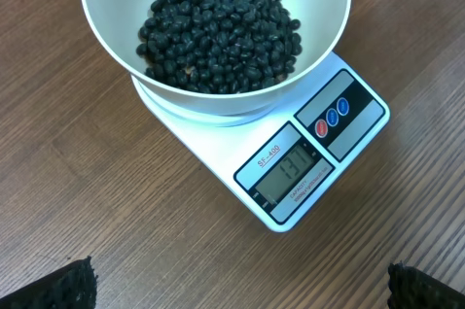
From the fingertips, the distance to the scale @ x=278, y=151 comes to 172 mm.
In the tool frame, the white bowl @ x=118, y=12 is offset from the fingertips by 93 mm left, 74 mm up and 176 mm forward.
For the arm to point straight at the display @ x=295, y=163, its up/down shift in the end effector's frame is 38 mm down.
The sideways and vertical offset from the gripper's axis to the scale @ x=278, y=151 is 24 mm right and 29 mm down.
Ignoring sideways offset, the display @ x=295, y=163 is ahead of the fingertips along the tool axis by 164 mm.
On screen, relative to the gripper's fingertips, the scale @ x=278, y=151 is higher.
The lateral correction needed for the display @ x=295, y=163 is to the right.
